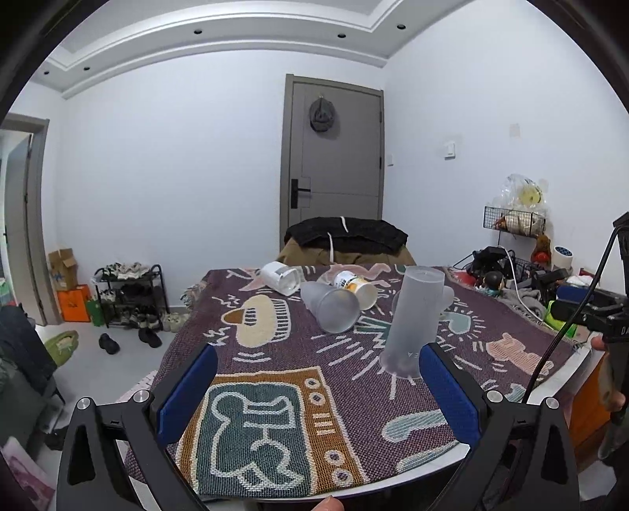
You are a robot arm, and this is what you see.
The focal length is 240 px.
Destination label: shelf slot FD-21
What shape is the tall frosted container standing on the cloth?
Roughly cylindrical
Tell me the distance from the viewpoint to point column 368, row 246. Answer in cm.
about 95 cm
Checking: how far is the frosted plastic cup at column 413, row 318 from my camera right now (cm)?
about 30 cm
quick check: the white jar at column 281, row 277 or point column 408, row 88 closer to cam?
the white jar at column 281, row 277
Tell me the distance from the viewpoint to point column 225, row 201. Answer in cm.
about 174 cm
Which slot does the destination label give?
The label gives slot FD-21.
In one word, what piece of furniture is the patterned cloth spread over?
Table
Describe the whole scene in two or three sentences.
A room with white walls has a table covered by a colourful patterned cloth, with several cups and containers lying or standing on it. Two dark gripper jaws with blue pads reach in from the bottom of the view. Behind the table are a closed grey door with a hat hanging on it, a shoe rack on the left and a cluttered area with a wire basket on the right.
